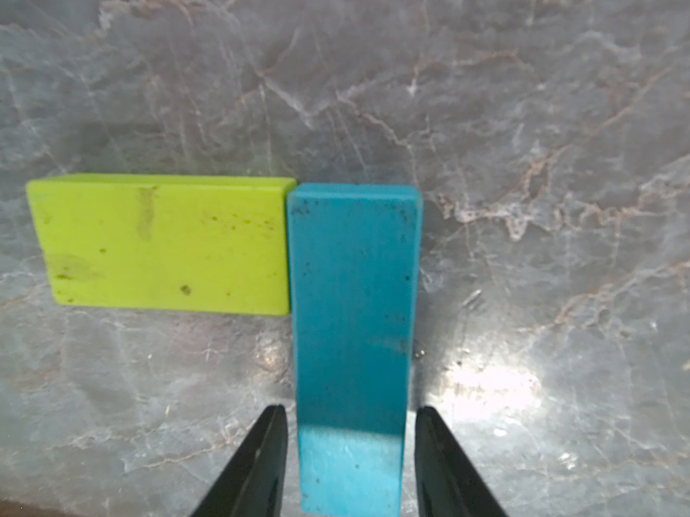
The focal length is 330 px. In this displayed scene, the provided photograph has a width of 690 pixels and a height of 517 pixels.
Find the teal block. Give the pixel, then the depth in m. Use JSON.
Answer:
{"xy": [353, 286], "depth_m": 0.075}

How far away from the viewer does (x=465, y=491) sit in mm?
67

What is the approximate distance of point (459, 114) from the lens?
0.075m

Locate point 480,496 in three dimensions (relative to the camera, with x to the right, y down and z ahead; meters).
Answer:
(0.026, 0.043, 0.066)

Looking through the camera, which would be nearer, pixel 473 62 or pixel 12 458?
pixel 473 62

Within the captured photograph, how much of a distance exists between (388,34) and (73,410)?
0.483ft

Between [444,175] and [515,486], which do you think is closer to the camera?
[444,175]

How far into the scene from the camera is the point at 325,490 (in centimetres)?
9.6

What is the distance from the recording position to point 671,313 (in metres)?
0.087

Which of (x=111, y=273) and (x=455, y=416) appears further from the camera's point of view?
(x=455, y=416)

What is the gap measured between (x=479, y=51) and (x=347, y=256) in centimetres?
5.2

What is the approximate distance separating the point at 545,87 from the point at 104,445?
170 millimetres

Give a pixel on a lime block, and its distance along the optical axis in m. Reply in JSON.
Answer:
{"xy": [163, 246], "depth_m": 0.076}

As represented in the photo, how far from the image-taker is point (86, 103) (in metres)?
0.081

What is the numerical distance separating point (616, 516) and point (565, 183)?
0.108 meters

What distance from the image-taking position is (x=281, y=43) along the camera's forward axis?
73 millimetres

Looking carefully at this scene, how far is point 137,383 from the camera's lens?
109 mm

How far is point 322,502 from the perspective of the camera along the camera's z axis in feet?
0.322

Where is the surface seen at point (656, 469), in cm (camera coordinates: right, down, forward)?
(9.6, 6.1, 10.4)
